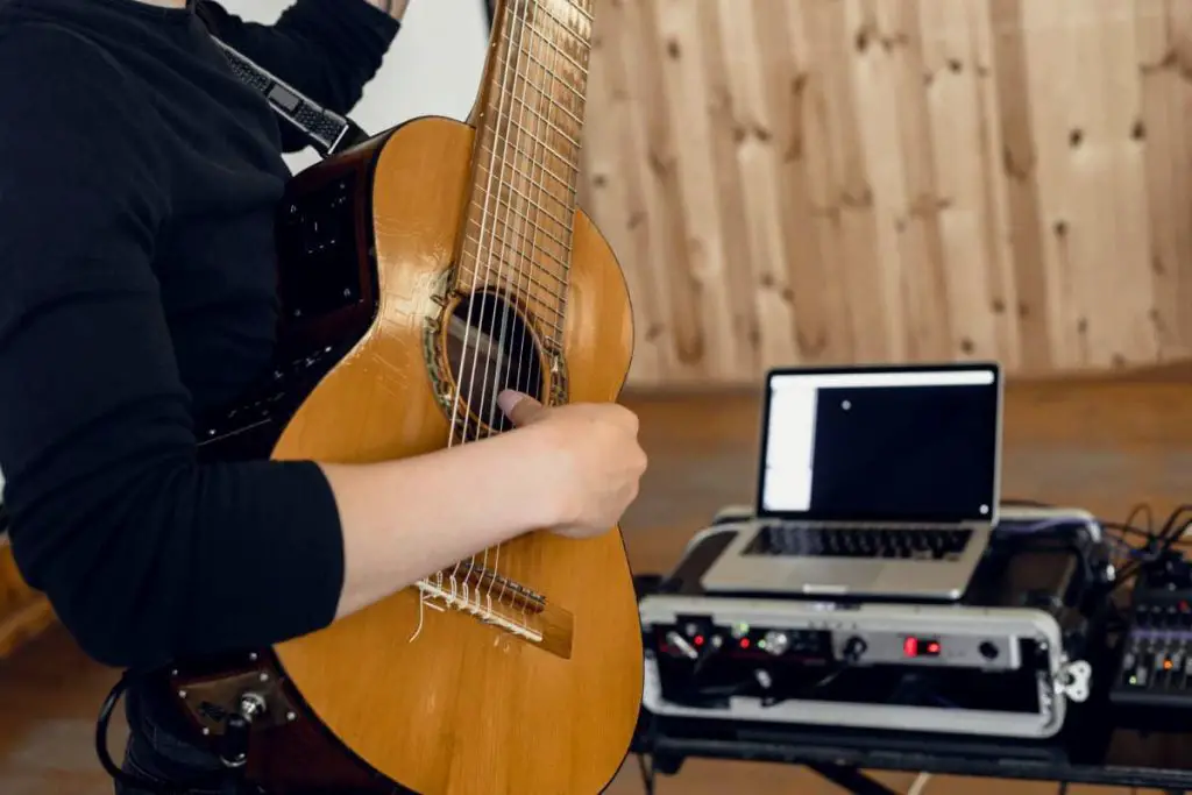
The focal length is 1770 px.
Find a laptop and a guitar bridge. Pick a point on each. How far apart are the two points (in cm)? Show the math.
Laptop: pixel (872, 484), depth ≈ 233.2 cm
Guitar bridge: pixel (499, 605), depth ≈ 171.1 cm
Gap in the image plane ≈ 46.3 cm
Depth gap = 233.2 - 171.1 = 62.1 cm
Total distance = √(gap in the image plane² + depth gap²) = √(46.3² + 62.1²) = 77.5 cm
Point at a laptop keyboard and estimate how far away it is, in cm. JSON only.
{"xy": [858, 542], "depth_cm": 222.0}
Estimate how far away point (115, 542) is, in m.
1.40
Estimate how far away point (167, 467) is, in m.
1.42
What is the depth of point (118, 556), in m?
1.40
